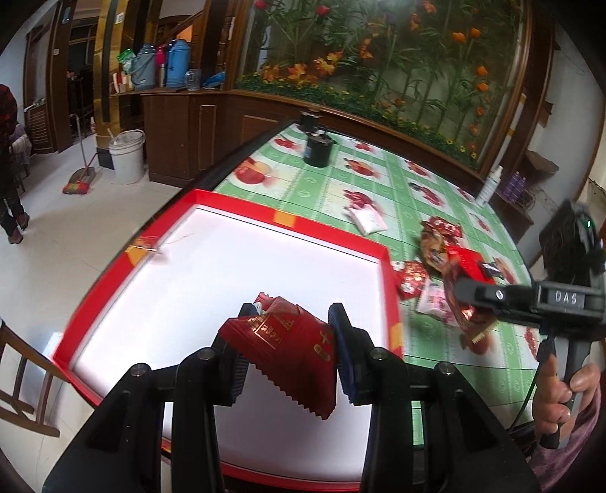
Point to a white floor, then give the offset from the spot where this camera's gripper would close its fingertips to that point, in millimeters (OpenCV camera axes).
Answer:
(129, 205), offset (-1137, -337, 1206)

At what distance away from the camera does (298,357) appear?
0.257ft

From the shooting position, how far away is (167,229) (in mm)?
241

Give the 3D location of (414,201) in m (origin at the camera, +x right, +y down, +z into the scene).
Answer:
(0.280, -0.108, 0.473)

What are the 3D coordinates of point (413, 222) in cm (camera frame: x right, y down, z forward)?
(23.1, -5.0, 40.1)

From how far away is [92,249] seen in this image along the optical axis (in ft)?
3.313

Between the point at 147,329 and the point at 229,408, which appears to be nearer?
the point at 229,408

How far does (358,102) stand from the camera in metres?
1.189

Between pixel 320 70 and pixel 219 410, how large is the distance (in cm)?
150.7

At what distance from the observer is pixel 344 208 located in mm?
379

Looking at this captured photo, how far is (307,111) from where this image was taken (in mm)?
644

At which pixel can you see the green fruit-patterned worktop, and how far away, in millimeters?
(322, 190), 405 millimeters

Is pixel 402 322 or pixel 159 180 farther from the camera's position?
pixel 159 180

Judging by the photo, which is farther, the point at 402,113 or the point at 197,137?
the point at 197,137

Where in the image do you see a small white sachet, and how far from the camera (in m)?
(367, 220), 0.339 m

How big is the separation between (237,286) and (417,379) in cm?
18.3

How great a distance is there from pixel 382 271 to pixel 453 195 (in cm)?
55.8

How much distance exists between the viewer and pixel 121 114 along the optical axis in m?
1.303

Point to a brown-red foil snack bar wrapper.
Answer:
[466,317]

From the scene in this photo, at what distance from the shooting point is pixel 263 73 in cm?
115.8

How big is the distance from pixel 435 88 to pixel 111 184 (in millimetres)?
2493
